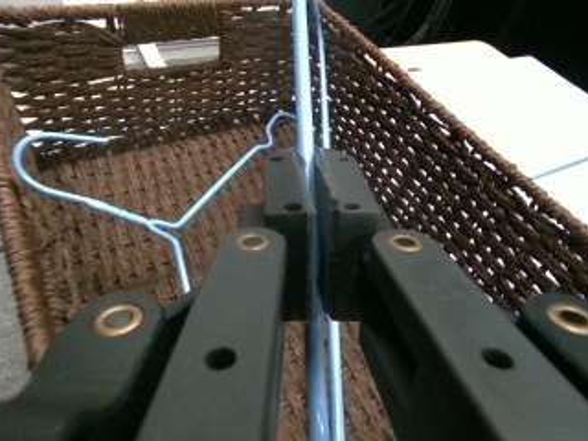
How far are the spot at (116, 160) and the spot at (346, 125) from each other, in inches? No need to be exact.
Roughly 8 in in a straight line.
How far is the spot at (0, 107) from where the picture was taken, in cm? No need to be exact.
21 cm or so.
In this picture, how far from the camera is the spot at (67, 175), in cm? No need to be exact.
The spot at (67, 175) sits about 31 cm away.
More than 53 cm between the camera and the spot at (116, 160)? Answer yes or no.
no
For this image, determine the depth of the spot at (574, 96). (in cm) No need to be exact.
The depth is 65 cm.
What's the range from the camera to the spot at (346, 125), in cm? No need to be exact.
I'd estimate 36 cm.
